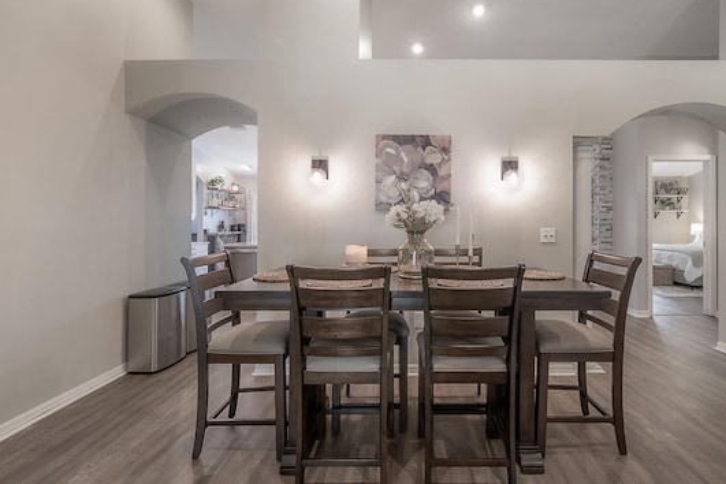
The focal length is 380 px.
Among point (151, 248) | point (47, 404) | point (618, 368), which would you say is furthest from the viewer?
point (151, 248)

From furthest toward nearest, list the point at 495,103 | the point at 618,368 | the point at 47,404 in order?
1. the point at 495,103
2. the point at 47,404
3. the point at 618,368

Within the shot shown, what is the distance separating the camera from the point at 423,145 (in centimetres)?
310

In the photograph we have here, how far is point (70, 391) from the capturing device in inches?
109

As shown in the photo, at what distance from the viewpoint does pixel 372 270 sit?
1621 millimetres

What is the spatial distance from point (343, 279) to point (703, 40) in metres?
5.75

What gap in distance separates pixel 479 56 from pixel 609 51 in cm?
169

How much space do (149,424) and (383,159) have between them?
2403 mm

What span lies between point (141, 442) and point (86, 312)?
3.93 feet

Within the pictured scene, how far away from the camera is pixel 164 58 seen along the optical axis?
399 centimetres

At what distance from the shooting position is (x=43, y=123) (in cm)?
252

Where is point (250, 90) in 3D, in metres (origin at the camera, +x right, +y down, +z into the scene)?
(-0.92, -1.25, 3.18)

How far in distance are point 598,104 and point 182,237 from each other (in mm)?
4133

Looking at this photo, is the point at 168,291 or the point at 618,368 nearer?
the point at 618,368

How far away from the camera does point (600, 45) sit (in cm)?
468

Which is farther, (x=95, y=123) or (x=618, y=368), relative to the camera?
(x=95, y=123)

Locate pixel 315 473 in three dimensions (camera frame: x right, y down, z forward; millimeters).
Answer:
(-228, 1130, 1944)

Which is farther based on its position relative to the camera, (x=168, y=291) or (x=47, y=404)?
(x=168, y=291)

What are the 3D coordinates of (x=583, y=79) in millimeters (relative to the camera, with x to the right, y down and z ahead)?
(1793, -1321, 2989)

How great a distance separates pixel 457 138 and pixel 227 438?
2.63 meters

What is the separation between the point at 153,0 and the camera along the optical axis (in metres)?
3.73

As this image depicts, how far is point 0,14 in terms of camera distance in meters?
2.23

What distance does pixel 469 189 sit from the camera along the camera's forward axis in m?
3.11
